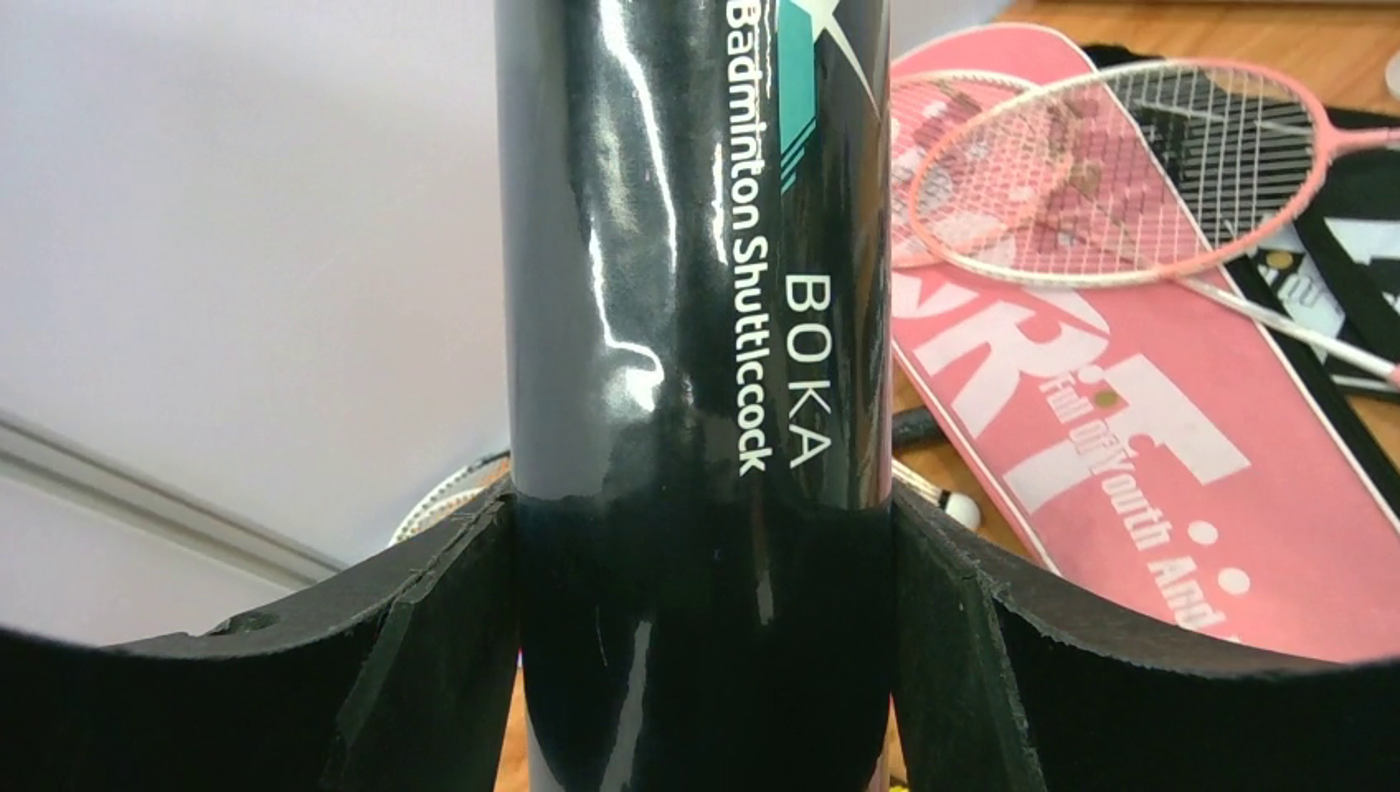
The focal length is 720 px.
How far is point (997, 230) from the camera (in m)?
0.495
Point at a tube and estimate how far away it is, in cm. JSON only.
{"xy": [697, 132], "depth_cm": 9.5}
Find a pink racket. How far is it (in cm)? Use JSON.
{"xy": [1207, 144], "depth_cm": 44.7}
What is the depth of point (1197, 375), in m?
0.372
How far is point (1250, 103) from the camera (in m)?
0.451
